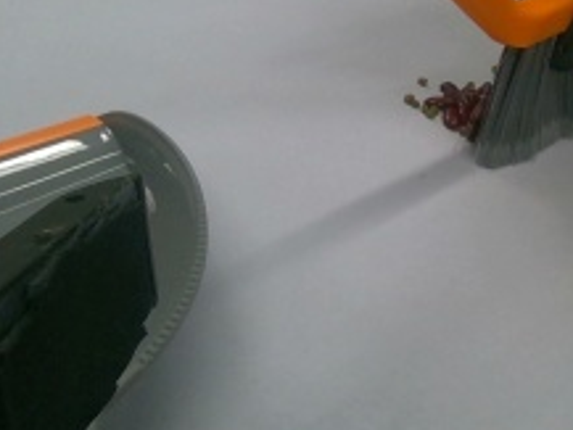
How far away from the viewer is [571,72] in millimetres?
274

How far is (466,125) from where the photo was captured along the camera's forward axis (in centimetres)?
28.5

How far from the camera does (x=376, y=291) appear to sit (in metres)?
0.210

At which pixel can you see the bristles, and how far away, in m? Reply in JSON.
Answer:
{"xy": [555, 101], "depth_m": 0.279}

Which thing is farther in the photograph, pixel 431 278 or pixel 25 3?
pixel 25 3

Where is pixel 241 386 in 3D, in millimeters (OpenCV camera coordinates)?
(-13, 52, 181)

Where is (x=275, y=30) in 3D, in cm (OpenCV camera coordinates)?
(-0.5, -11.4, 35.2)

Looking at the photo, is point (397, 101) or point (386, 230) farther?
point (397, 101)

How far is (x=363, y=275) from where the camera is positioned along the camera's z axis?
214 millimetres

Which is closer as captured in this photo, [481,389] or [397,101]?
[481,389]

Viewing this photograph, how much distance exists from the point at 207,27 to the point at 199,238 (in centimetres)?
20.2

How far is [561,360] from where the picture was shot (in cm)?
19.0

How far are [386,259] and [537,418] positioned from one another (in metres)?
0.077

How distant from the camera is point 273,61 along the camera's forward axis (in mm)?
323

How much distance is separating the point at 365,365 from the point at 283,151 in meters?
0.113

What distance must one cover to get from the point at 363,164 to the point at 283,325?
0.314ft

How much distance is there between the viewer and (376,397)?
180mm

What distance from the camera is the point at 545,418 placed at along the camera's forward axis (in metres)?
0.175
